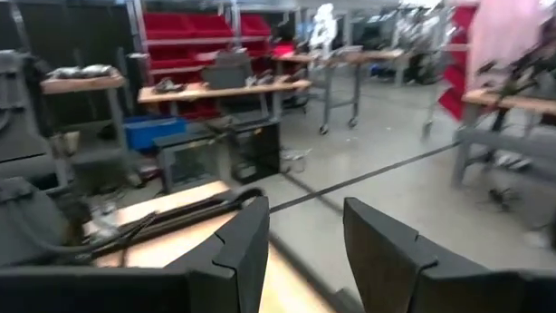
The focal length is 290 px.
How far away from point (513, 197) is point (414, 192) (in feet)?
2.456

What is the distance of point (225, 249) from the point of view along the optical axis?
66mm

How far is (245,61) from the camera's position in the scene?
317.2 cm

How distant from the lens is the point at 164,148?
2285 mm

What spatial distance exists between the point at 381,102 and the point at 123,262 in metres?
5.435

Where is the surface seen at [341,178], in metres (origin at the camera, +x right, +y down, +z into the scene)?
(0.604, 0.205, 2.775)

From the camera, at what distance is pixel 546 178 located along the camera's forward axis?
2053 mm

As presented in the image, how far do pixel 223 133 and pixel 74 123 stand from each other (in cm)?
187.3

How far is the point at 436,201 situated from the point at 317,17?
2.408 metres

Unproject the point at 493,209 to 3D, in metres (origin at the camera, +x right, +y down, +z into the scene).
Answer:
(1.649, 0.400, 2.208)

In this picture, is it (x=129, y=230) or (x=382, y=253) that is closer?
(x=382, y=253)

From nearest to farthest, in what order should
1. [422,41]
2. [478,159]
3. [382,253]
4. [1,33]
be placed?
1. [382,253]
2. [478,159]
3. [1,33]
4. [422,41]

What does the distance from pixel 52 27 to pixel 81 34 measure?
274mm

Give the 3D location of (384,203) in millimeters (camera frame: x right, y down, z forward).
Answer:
(856, 378, 2351)

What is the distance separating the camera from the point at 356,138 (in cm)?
376.1

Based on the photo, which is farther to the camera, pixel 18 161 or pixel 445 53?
pixel 445 53

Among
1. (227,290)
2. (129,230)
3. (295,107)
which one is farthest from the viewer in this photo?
(295,107)

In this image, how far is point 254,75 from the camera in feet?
11.025

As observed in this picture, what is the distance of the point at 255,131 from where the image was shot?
2628mm

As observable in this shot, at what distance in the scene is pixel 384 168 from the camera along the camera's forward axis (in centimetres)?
294.9

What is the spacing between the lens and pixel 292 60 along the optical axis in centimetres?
376.2

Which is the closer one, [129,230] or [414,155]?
[129,230]

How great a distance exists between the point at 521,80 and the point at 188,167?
266.5 centimetres
